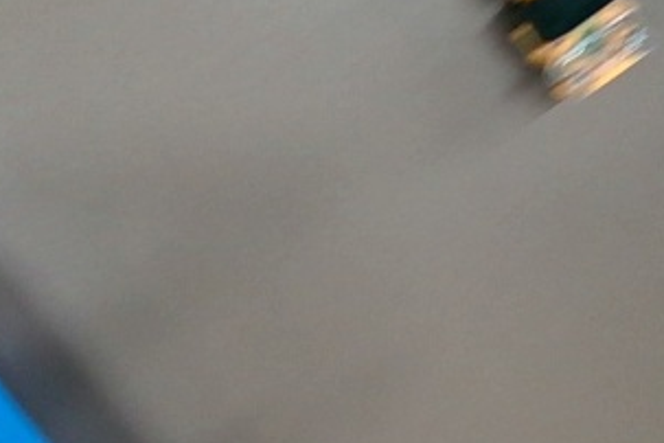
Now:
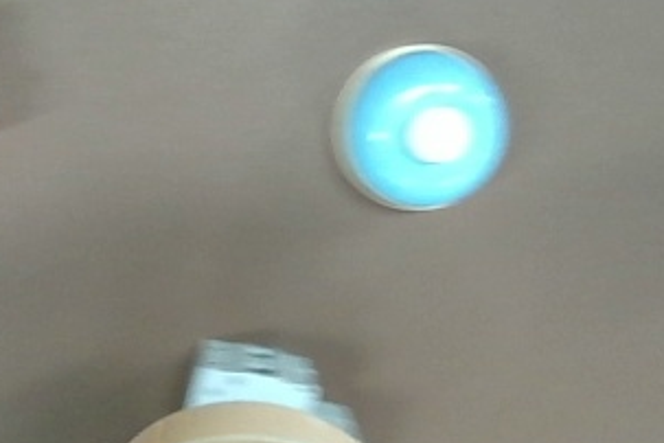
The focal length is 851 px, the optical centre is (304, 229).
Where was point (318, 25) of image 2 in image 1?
out of view
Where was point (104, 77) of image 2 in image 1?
out of view
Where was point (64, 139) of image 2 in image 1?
out of view
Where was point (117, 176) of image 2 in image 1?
out of view
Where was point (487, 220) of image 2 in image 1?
out of view
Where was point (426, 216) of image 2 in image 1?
out of view
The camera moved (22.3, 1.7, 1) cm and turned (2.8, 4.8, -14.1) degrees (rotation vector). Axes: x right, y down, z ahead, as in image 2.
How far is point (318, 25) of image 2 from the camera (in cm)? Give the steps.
Same point in image 1: out of view, so can't triangulate
Depth by eye ≈ 32.8 cm
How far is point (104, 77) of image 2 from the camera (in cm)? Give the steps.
Same point in image 1: out of view, so can't triangulate
Depth by eye ≈ 32.5 cm
